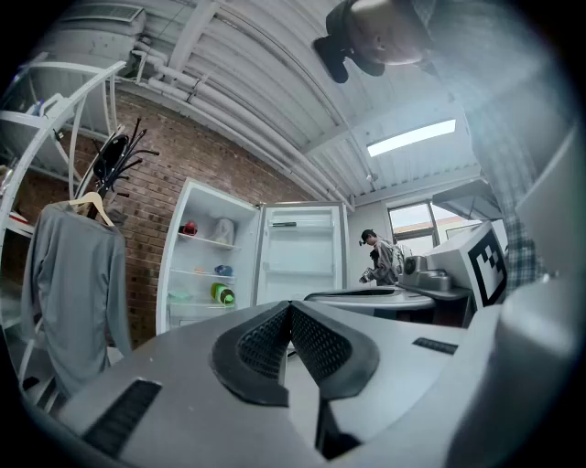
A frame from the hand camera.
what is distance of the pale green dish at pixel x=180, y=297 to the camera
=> 0.675 metres
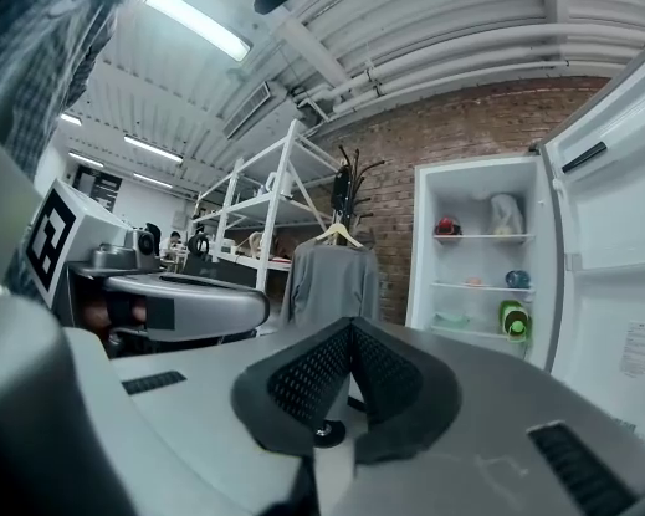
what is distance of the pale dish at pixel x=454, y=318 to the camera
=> 0.726 metres
